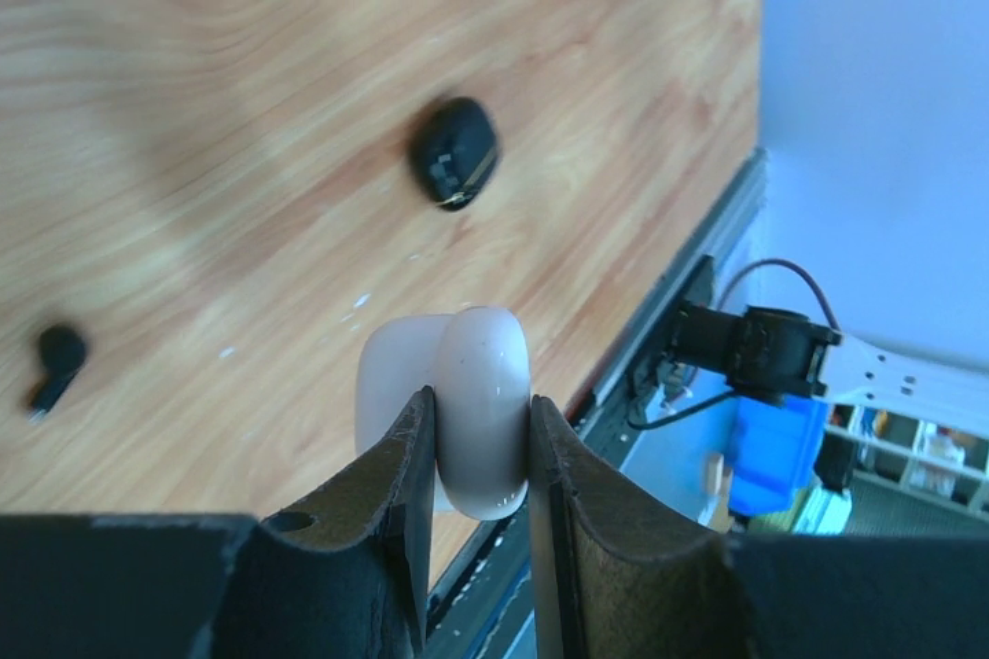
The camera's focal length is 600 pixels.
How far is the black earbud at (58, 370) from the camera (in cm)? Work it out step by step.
Physical size ≈ 2.6 cm
Opposite edges: (54, 405), (65, 325)
Size in pixels = √((65 - 54)² + (405 - 325)²) = 81 px
Distance from the camera = focal length × physical size / size in pixels = 600 × 2.6 / 81 = 19.3 cm
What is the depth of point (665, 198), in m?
0.546
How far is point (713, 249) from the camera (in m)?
0.681
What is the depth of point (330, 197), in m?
0.258
